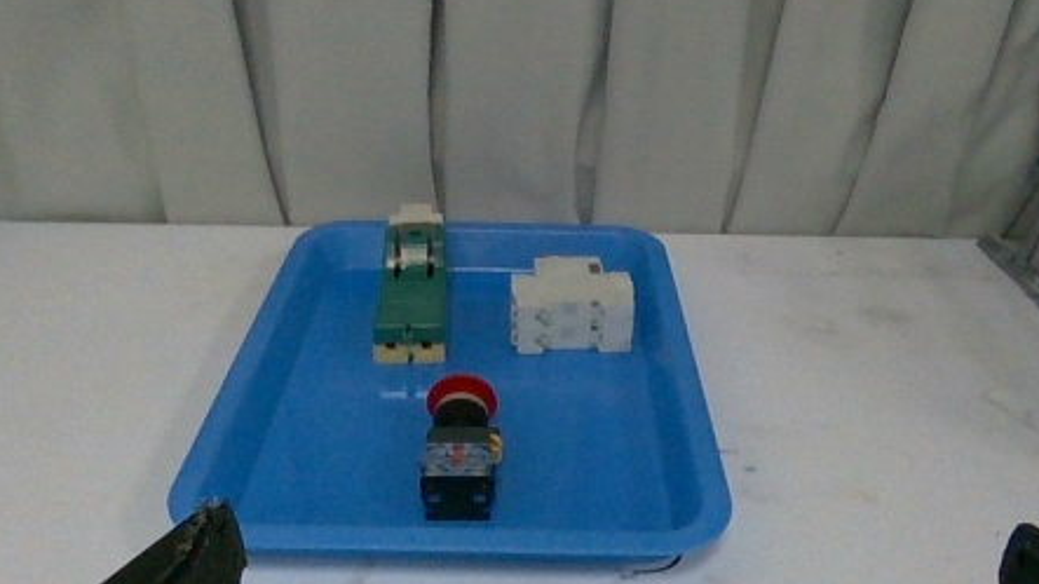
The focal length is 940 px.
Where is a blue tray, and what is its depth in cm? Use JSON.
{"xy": [315, 428], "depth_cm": 52.6}
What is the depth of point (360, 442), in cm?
51.7
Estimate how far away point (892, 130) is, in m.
0.675
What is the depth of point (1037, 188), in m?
0.699
